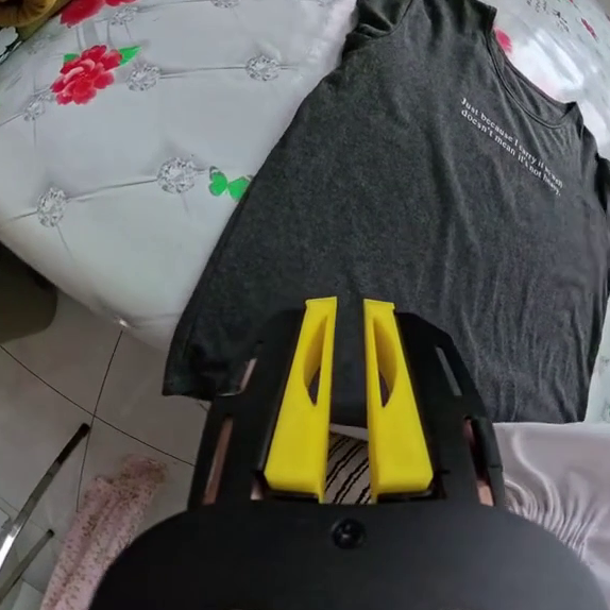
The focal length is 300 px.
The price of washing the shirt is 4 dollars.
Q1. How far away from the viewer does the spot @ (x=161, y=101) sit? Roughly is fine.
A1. That's 24 cm.

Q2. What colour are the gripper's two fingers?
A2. Bright yellow

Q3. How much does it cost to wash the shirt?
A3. Washing the shirt costs 4 dollars.

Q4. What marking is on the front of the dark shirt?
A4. Small white printed text

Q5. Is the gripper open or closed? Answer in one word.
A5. Open

